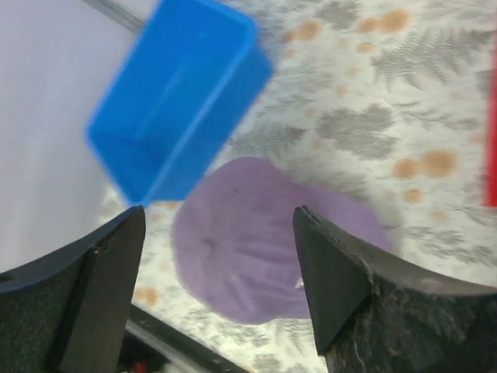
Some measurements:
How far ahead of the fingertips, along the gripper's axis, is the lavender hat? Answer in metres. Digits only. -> 0.089
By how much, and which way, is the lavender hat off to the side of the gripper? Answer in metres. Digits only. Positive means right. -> 0.012
